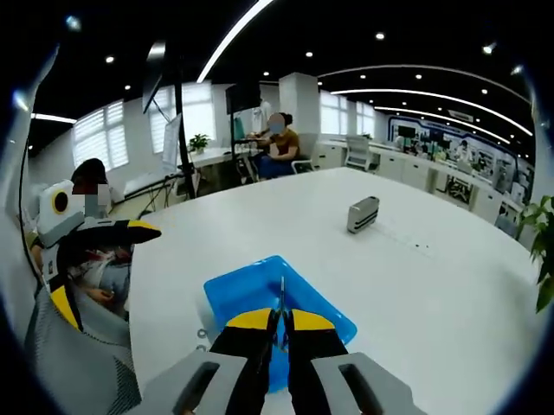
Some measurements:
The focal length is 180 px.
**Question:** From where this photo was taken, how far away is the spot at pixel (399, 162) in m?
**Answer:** 2.01 m

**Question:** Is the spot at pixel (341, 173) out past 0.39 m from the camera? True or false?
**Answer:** True

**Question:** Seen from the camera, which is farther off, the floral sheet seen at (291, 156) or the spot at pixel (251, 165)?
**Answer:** I don't see any floral sheet in this image.

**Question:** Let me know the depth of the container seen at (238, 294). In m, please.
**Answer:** 0.25 m

